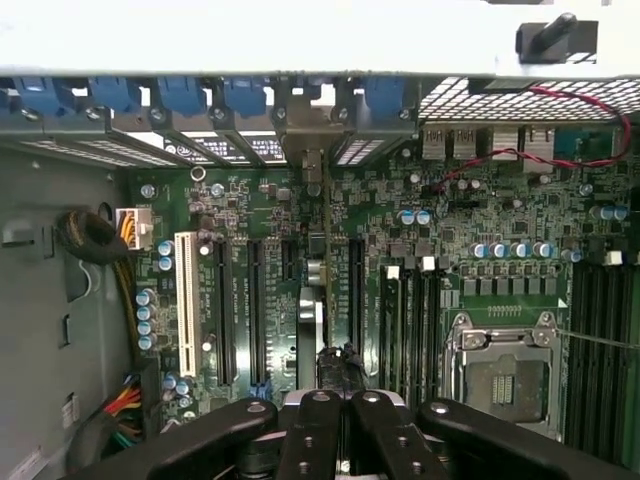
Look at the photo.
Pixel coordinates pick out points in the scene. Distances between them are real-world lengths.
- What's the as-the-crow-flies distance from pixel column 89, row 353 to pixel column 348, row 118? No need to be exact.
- 0.18 m
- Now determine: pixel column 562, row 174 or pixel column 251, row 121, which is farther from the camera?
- pixel column 562, row 174
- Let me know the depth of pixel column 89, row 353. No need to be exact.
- 0.20 m
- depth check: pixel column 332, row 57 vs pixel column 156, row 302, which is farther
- pixel column 156, row 302
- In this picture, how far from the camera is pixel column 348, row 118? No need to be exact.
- 0.13 m
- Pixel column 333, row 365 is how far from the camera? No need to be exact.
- 0.15 m
